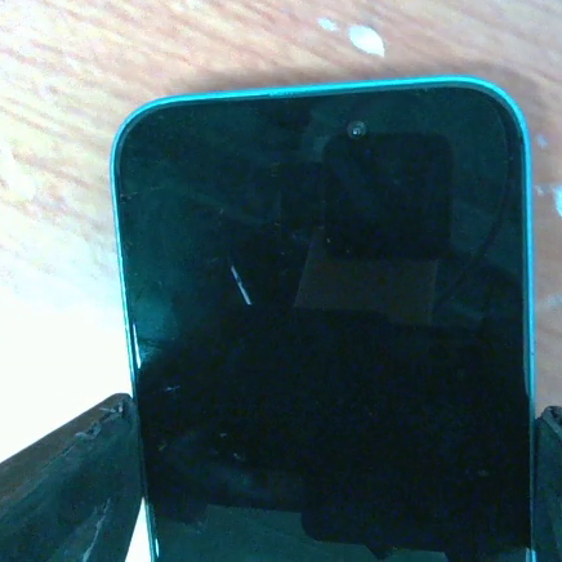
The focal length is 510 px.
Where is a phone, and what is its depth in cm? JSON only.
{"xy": [324, 240], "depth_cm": 8.8}
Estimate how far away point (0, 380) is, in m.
0.102
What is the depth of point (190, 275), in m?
0.089
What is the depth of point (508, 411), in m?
0.089
